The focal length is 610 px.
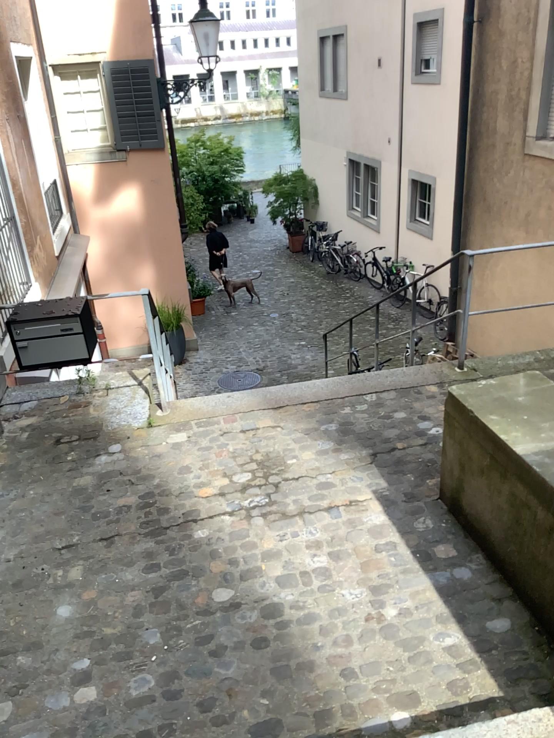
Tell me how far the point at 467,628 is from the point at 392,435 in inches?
58.3

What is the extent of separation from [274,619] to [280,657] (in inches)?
7.4

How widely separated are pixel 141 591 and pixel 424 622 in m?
1.25

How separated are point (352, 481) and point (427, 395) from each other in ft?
3.77

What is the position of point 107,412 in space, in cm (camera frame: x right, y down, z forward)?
(-118, 36, 425)

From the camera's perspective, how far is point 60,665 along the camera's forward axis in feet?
7.98

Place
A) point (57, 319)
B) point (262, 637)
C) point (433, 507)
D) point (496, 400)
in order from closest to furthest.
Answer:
point (262, 637) < point (496, 400) < point (433, 507) < point (57, 319)

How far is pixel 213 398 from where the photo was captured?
14.3 ft

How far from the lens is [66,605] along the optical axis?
8.88 feet

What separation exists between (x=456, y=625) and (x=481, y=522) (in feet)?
1.71

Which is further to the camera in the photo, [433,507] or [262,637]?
[433,507]

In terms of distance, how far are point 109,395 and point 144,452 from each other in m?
0.86

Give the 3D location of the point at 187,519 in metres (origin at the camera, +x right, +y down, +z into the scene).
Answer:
(-0.46, 0.83, 3.20)

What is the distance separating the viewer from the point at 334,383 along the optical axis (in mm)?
4457

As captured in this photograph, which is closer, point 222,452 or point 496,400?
point 496,400

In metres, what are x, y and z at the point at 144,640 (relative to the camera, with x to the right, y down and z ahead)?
(-0.54, 1.15, 2.52)

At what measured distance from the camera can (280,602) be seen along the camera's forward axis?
266 cm

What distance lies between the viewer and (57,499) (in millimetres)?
3412

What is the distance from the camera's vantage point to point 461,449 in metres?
2.90

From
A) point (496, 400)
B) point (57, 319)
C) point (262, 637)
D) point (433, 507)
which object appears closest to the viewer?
point (262, 637)

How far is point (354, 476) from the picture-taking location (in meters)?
3.45

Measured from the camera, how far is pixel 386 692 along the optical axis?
2244 millimetres
